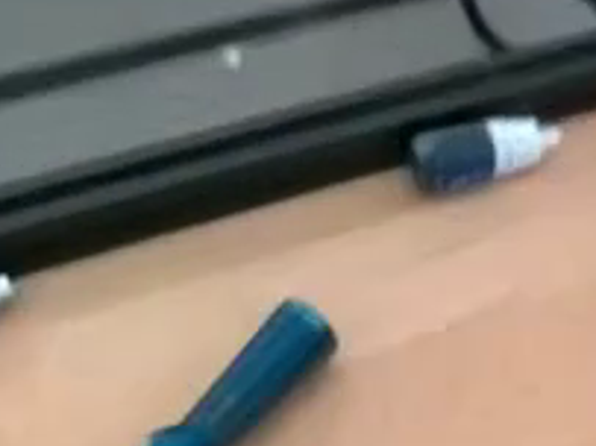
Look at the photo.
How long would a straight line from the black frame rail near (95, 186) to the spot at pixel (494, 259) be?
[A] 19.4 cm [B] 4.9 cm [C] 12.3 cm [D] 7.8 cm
[C] 12.3 cm
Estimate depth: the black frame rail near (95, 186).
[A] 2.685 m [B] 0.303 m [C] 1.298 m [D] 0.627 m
[B] 0.303 m
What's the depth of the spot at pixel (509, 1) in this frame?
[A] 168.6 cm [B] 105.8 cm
[A] 168.6 cm
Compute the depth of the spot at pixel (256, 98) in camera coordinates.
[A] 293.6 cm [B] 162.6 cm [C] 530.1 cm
[B] 162.6 cm
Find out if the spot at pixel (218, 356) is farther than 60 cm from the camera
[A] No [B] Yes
[A] No
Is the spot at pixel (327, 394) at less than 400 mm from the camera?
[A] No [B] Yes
[B] Yes
